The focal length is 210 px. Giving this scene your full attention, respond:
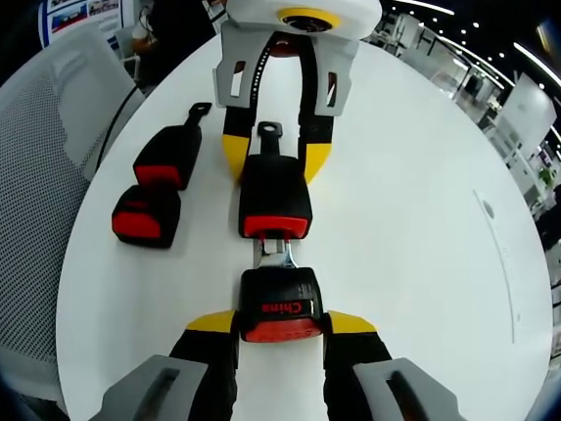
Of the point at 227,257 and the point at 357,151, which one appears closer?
the point at 227,257

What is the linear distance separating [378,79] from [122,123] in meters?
0.625

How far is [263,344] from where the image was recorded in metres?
0.120

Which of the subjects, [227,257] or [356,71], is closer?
[227,257]

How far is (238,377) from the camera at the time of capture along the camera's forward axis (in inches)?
4.10

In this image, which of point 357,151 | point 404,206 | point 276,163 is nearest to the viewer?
point 276,163

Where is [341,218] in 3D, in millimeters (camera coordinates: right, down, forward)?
(55, 8, 184)

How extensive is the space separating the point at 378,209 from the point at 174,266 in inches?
7.69

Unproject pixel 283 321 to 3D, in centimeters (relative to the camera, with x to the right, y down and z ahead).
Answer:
(0.2, 6.1, 10.3)

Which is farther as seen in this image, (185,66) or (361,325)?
(185,66)

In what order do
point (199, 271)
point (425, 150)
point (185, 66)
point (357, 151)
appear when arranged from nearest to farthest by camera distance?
1. point (199, 271)
2. point (357, 151)
3. point (425, 150)
4. point (185, 66)

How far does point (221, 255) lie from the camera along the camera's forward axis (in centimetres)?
15.1

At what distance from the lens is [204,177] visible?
0.187 m

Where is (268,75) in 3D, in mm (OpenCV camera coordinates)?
(-20, -260, 341)

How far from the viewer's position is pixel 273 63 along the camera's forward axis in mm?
394

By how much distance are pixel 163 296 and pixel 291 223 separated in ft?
0.357

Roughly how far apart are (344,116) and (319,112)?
170 mm

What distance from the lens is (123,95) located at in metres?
0.232

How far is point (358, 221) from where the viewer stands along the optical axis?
18.5 cm

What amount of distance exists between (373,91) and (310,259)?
0.437 metres

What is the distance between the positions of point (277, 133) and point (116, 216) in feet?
0.601

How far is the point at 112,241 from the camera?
137 millimetres

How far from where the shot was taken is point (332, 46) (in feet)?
0.373
